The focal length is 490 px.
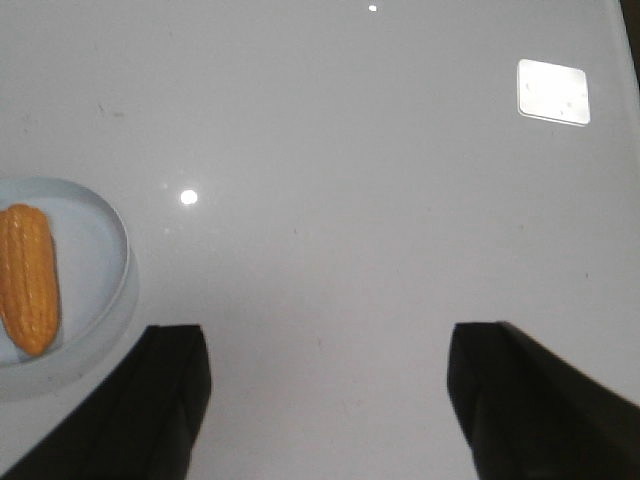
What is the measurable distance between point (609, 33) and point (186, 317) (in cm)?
66.6

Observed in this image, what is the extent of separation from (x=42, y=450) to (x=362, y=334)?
38.9 cm

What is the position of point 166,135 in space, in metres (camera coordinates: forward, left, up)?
(0.527, 0.160, 0.099)

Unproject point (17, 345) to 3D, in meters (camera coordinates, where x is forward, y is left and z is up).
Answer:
(0.394, 0.237, -0.093)

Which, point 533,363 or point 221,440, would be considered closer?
point 533,363

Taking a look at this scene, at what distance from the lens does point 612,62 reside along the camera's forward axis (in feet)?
2.134

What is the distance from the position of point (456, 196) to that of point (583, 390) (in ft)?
1.520

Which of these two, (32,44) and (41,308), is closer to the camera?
(41,308)

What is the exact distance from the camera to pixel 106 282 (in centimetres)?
44.7

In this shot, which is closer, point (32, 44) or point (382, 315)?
point (382, 315)

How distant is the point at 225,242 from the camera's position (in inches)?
18.74

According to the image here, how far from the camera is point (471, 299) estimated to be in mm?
474

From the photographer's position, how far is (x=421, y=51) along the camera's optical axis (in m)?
0.624

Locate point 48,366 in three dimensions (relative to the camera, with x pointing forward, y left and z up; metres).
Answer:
(0.410, 0.221, -0.114)

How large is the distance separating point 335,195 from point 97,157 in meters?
0.246

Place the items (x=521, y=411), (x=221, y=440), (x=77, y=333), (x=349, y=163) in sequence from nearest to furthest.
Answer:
(x=521, y=411), (x=221, y=440), (x=77, y=333), (x=349, y=163)

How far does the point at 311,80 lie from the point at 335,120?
6.4 centimetres

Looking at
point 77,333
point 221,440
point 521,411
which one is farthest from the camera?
point 77,333

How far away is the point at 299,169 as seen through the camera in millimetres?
523

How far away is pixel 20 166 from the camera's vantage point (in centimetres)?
49.3

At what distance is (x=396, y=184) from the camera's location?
0.527 metres

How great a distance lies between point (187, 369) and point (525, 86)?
2.050 ft

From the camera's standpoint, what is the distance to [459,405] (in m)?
0.102
